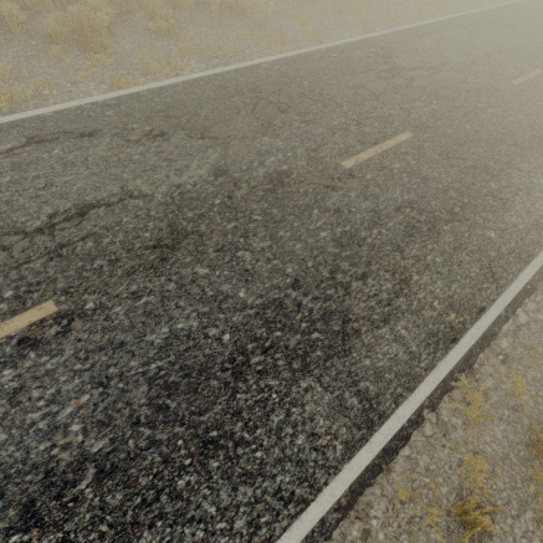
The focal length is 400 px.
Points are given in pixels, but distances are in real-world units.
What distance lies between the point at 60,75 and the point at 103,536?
25.9ft

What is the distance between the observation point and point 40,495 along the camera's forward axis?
3.59 metres

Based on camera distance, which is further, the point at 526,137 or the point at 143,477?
the point at 526,137

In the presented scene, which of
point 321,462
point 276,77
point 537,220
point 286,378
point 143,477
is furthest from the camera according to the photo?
point 276,77

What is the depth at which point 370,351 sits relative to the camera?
511cm

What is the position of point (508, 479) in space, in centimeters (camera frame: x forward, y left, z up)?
(448, -297, -259)

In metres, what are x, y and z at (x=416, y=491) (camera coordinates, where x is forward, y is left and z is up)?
(4.10, -1.64, -2.47)

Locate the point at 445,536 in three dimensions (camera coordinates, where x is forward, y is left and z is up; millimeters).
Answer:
(3989, -1940, -2948)

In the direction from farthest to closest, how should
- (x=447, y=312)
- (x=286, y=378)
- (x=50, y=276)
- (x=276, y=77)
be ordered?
(x=276, y=77)
(x=447, y=312)
(x=50, y=276)
(x=286, y=378)

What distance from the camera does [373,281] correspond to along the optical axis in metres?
5.85

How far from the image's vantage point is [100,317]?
4776mm

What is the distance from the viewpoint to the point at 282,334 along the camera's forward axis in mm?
5027

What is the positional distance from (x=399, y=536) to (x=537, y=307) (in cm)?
455

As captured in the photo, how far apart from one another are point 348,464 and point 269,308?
214cm

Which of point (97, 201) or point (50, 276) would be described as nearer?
point (50, 276)

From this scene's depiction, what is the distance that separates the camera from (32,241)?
5323 millimetres

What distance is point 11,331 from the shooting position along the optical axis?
452 cm

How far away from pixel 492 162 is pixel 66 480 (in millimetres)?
9276

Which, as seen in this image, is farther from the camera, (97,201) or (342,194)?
(342,194)

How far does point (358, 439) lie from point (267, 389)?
1207mm

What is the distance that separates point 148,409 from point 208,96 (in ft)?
20.4

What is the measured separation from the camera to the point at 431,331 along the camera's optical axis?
5.50 metres

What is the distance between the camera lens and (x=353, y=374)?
4.86 meters
